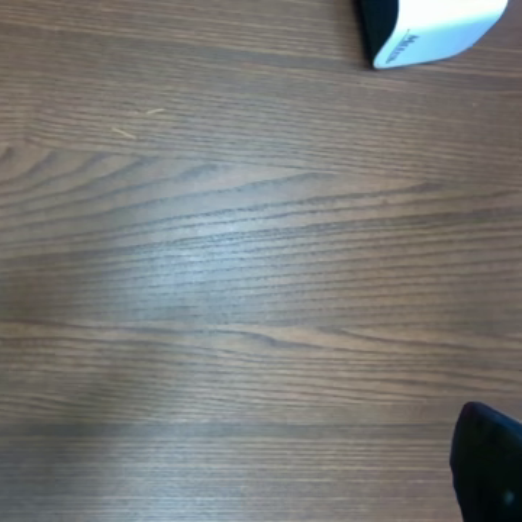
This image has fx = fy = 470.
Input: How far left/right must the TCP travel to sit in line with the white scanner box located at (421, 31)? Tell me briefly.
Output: Looks like 0.159 m to the right.
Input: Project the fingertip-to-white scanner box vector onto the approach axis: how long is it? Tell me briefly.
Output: 0.301 m from the fingertips.
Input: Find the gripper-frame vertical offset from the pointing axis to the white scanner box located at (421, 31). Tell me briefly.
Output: You'd move 0.074 m up.
